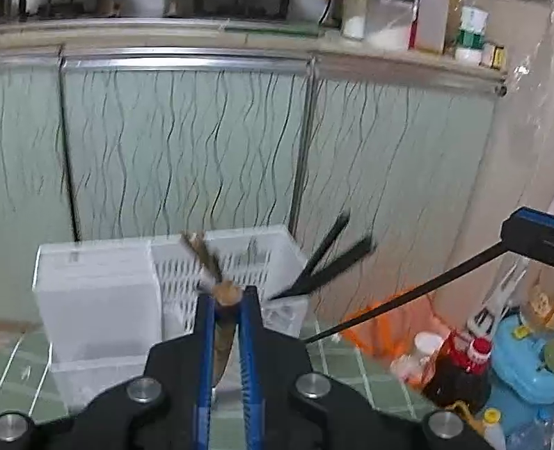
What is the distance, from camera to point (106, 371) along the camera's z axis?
0.346 metres

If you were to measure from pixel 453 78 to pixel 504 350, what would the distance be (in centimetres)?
60.2

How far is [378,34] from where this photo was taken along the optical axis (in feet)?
2.535

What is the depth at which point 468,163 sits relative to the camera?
89.9 centimetres

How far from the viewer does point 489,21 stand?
810mm

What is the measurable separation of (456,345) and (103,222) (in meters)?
0.761

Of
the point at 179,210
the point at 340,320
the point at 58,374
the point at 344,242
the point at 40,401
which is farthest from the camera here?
the point at 340,320

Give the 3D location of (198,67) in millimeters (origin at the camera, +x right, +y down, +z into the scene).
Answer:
(-133, -274, 696)

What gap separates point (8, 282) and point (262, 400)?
3.281ft

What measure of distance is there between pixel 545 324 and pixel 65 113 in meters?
1.112

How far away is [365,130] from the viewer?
805 mm

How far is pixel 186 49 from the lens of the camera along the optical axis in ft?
2.224

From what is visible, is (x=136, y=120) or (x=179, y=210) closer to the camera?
(x=136, y=120)

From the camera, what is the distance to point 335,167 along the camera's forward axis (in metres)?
0.835

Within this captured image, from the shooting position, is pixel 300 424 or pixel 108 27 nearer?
pixel 300 424

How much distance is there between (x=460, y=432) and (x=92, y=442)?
66mm

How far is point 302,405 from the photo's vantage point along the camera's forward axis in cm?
7.7

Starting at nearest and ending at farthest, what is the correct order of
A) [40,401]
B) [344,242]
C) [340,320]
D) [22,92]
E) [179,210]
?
[40,401]
[22,92]
[179,210]
[344,242]
[340,320]

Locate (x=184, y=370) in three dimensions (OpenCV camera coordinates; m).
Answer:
(-0.020, 0.032, 0.088)

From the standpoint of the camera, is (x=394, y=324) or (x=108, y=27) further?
(x=394, y=324)

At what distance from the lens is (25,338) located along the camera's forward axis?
18.31 inches

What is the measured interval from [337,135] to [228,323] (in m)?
0.722

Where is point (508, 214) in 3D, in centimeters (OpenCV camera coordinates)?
(51.0, -1.7, 84.0)
